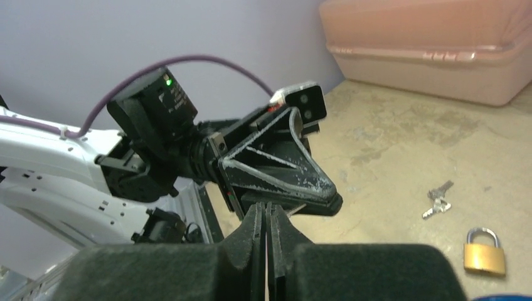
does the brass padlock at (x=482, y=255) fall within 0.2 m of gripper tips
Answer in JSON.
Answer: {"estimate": false}
